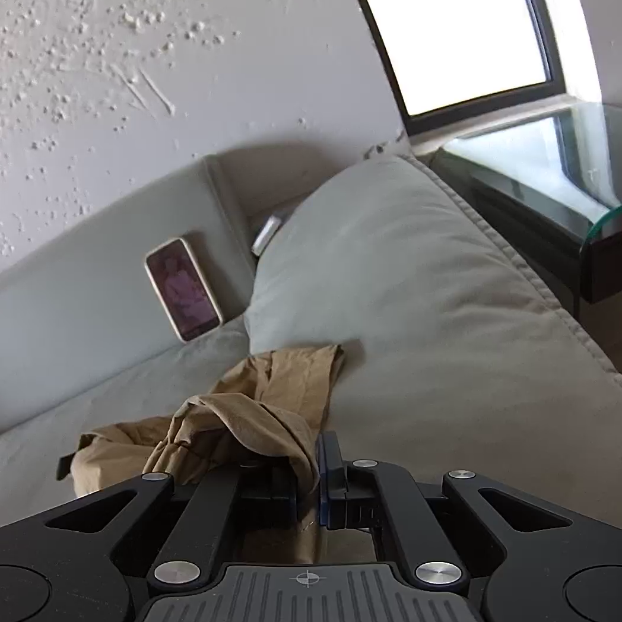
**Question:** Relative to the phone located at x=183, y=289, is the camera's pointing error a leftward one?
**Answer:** no

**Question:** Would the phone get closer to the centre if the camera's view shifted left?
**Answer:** yes

